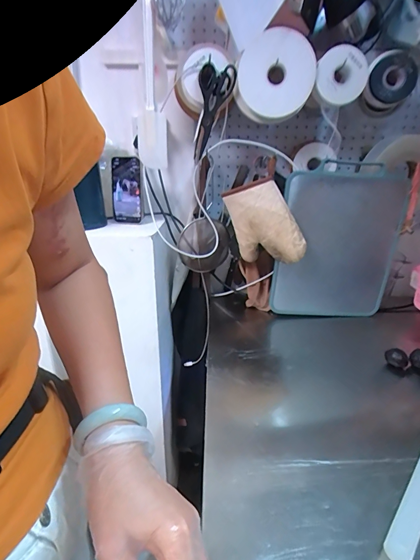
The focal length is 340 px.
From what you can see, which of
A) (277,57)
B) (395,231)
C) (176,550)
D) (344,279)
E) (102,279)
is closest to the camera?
(176,550)

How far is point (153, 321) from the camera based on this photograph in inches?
31.84

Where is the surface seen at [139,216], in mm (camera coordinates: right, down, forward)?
(-178, -162, 854)

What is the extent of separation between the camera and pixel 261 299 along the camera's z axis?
0.883 m

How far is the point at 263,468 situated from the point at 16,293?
0.738 meters

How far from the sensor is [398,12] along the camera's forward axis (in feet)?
2.681

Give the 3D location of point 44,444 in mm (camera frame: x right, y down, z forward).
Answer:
(-145, 144, 296)

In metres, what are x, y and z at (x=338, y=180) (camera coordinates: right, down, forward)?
(0.284, -0.220, 0.746)

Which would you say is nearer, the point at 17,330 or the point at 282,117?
the point at 17,330

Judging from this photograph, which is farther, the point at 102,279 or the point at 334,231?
the point at 334,231

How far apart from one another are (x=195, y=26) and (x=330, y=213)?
0.583 meters

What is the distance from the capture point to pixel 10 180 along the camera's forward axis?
19.3 centimetres

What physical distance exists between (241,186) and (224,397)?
1.888 feet

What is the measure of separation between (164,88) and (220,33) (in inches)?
9.65

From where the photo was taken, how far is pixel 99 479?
253mm

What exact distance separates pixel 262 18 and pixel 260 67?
0.084m

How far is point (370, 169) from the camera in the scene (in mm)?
752

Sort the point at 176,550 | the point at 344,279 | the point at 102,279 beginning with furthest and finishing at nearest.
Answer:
the point at 344,279 → the point at 102,279 → the point at 176,550

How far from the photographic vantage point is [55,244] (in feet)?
1.000

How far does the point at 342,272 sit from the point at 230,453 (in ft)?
1.736

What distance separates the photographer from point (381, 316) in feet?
2.955

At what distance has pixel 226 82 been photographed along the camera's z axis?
0.737 metres

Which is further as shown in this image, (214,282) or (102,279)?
(214,282)
